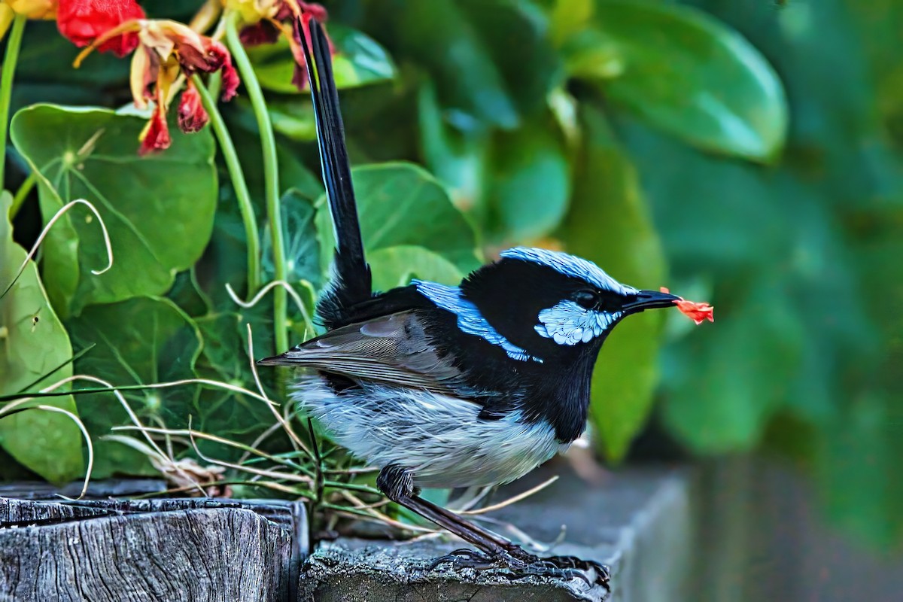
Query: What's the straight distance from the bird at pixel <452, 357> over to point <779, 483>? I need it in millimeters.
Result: 232 mm
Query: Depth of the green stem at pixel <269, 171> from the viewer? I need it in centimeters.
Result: 26.6 cm
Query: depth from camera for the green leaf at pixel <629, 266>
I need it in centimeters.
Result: 33.2 cm
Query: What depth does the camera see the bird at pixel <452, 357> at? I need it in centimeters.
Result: 23.4 cm
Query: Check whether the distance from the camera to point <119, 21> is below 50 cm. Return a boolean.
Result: true
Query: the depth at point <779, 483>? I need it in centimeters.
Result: 43.7 cm
